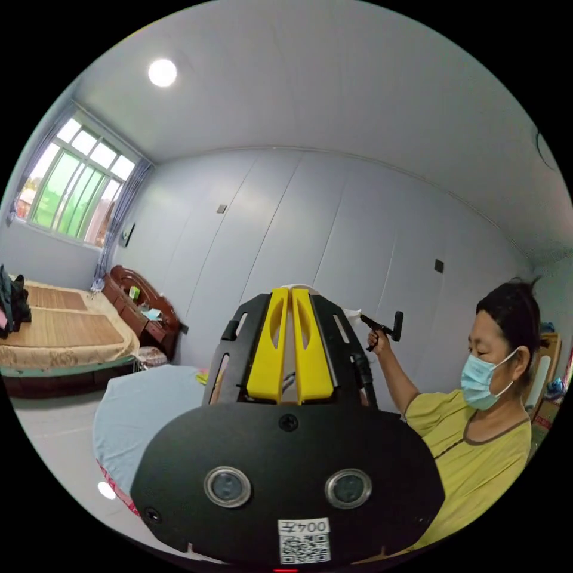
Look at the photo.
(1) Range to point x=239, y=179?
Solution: approximately 1.61m
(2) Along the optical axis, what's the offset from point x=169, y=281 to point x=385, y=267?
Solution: approximately -0.37m
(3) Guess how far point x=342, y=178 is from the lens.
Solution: approximately 1.38m
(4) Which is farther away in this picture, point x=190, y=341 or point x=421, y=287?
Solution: point x=190, y=341
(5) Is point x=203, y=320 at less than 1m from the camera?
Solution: no
